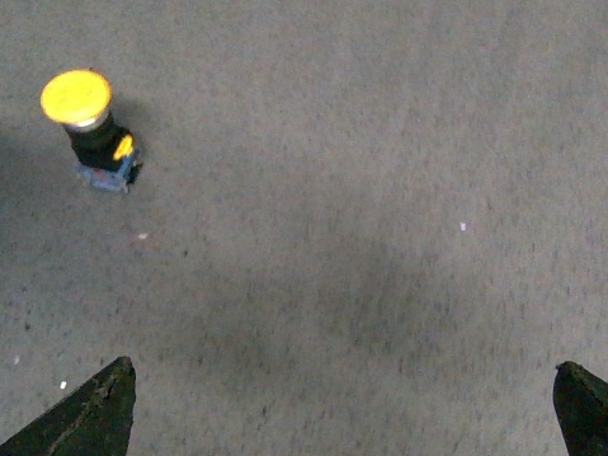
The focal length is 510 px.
The yellow button seen at 76,97 measures 1.5 in across.
